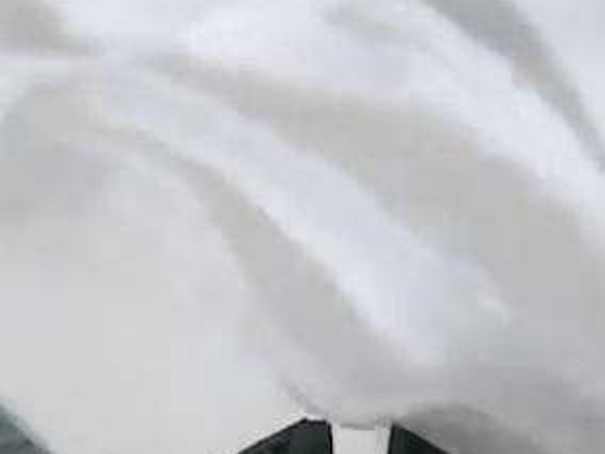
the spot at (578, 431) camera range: 13.5 cm
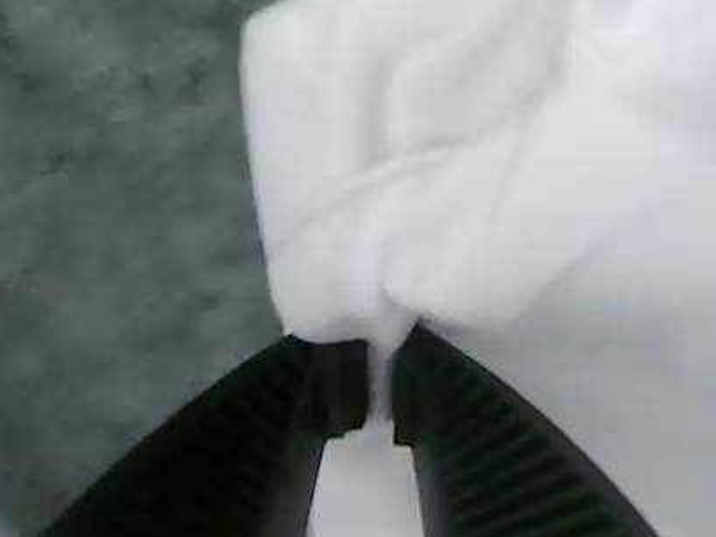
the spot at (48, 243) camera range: 12.6 cm
